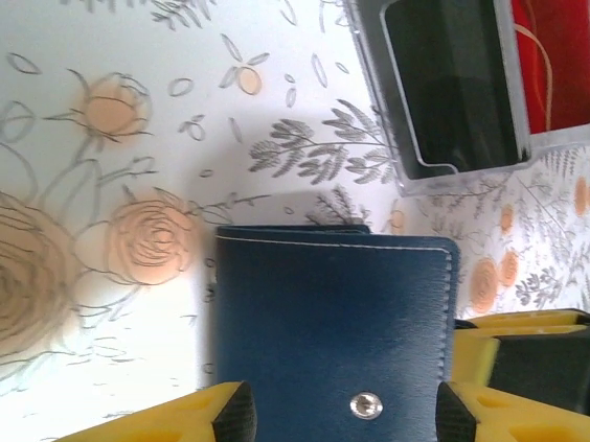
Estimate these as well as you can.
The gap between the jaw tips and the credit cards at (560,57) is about seventeen centimetres.
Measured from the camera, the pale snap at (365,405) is twelve centimetres away.
